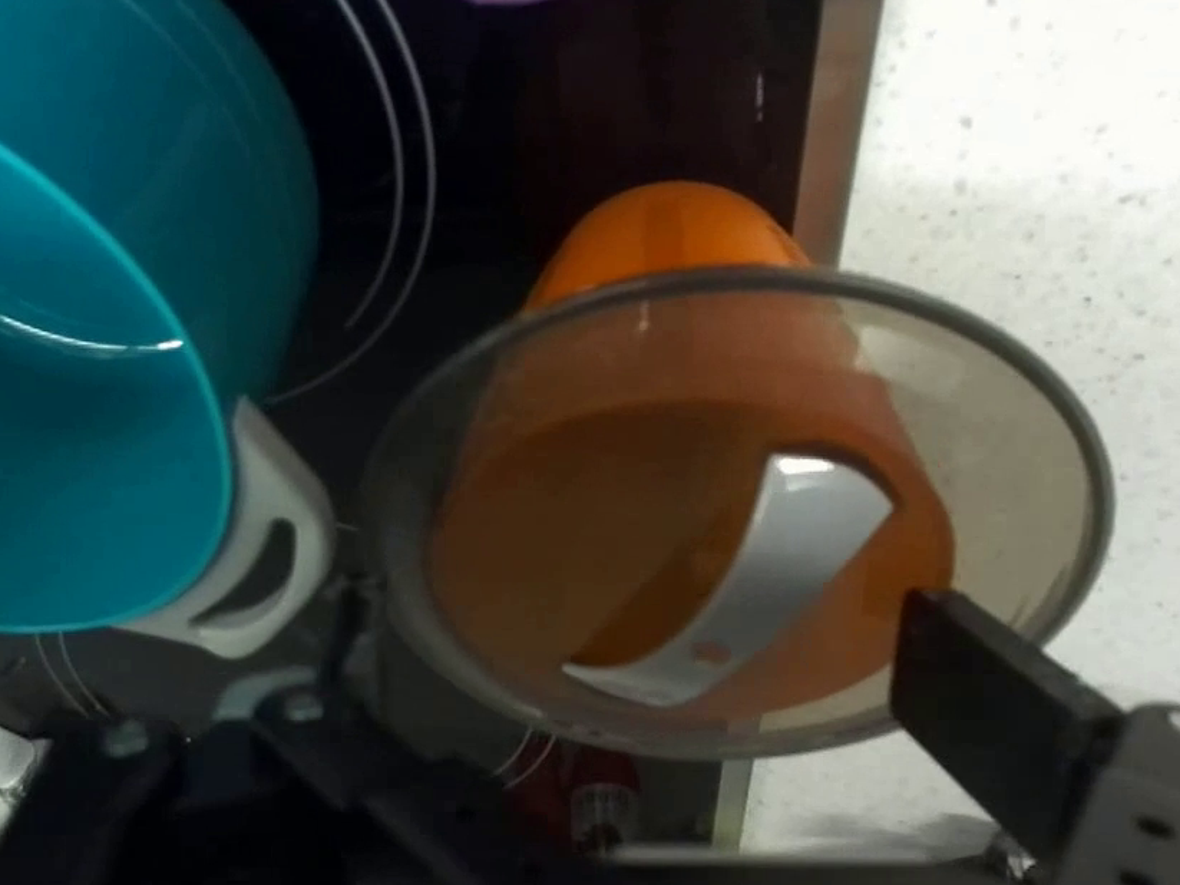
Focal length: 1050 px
the lid aperture needed: 0.11 m
the pale arched handle at (277, 484) camera distance: 0.16 m
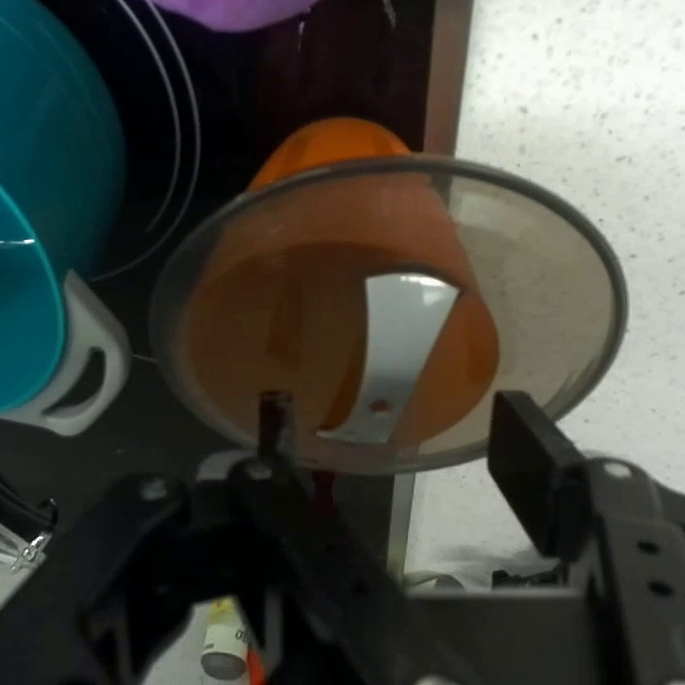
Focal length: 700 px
the lid at (398, 286) camera distance: 0.15 m
